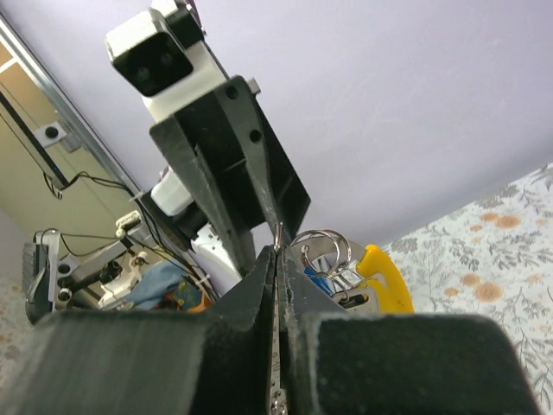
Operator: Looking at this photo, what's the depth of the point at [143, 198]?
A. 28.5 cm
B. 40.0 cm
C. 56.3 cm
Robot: C
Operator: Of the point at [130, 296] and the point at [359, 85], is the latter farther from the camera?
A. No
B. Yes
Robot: A
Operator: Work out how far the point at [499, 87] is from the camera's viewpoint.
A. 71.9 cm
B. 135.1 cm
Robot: A
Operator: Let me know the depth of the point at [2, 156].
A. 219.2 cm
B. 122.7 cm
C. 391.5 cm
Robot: A
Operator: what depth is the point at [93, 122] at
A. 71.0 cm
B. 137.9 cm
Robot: A
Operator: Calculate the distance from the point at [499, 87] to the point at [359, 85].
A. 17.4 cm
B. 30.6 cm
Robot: B
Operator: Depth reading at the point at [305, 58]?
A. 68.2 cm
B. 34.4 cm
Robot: A
